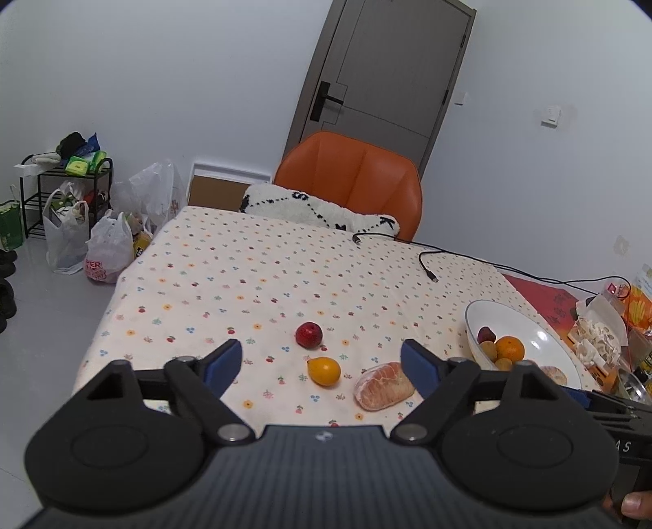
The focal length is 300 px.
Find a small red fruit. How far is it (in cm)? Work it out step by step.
Position in the image: (309, 335)
Endpoints: (295, 339), (321, 331)
Size in the image = √((321 − 295)² + (339 − 331)²) = 27 px
Actual size ≈ 2.6 cm
Depth = focal length × actual size ÷ size in the image = 300 × 2.6 ÷ 27 = 28.9 cm
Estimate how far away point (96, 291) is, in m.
1.172
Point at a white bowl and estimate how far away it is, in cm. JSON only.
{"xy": [501, 318], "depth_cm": 40.6}
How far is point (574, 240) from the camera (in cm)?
84.5
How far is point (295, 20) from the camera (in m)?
1.226
